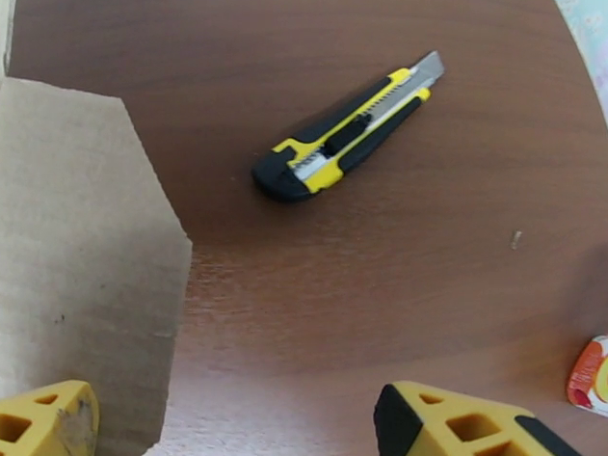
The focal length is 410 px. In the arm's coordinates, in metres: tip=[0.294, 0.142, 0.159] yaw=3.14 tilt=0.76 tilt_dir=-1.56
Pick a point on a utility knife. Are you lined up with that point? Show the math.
Utility knife: pixel (343, 133)
Where the gripper would land, going straight down: (251, 347)
Error right in the picture ≈ 0.061 m
Error up in the picture ≈ 0.130 m
Picture right, in the arm's axes = (cos(yaw), sin(yaw)) = (cos(3.14), sin(3.14)) = (-1.000, 0.002)
Picture up, in the arm's axes = (-sin(yaw), cos(yaw)) = (-0.002, -1.000)
Move = error right · picture right + error up · picture up = 0.061 · (-1.000, 0.002) + 0.130 · (-0.002, -1.000) = (-0.061, -0.130) m
Goal = tip + move = (0.294, 0.142) + (-0.061, -0.130) = (0.233, 0.012) m
Distance to move = √((-0.061)² + (-0.130)²) = 0.144 m
Lined up (within 0.02 m)? 0.144 ≥ 0.02, so no
